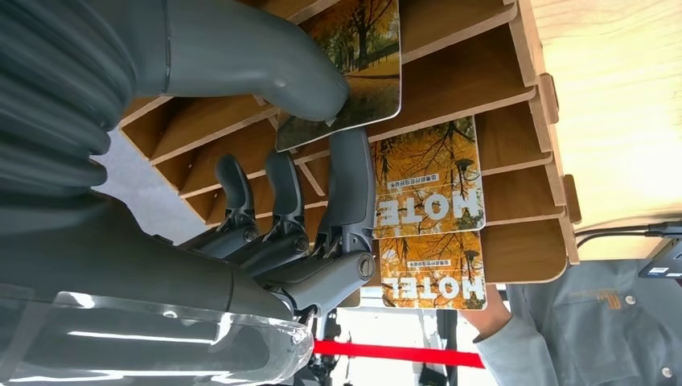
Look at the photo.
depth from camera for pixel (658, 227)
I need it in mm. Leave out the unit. 401
